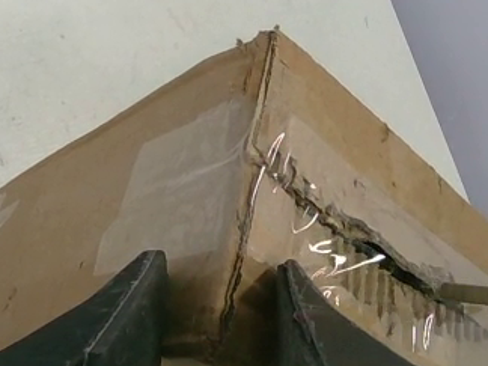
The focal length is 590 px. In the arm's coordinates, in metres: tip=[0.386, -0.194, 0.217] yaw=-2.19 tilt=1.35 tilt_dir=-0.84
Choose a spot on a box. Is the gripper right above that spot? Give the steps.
Box: pixel (252, 166)
Spot straight below the gripper: (217, 270)
Offset right in the picture ~ 0.001 m
Offset up in the picture ~ 0.026 m
Picture right, in the arm's axes = (cos(yaw), sin(yaw)) = (cos(-2.19), sin(-2.19)) = (-0.580, -0.814)
Picture up, in the arm's axes = (-sin(yaw), cos(yaw)) = (0.814, -0.580)
Move = offset right * picture right + offset up * picture up = 0.001 * (-0.580, -0.814) + 0.026 * (0.814, -0.580) = (0.021, -0.016) m
New position = tip + move = (0.386, -0.194) + (0.021, -0.016) = (0.407, -0.210) m
Distance to move = sqrt(0.021**2 + (-0.016)**2) = 0.026 m
Lined up (within 0.02 m)? 0.026 >= 0.02, so no
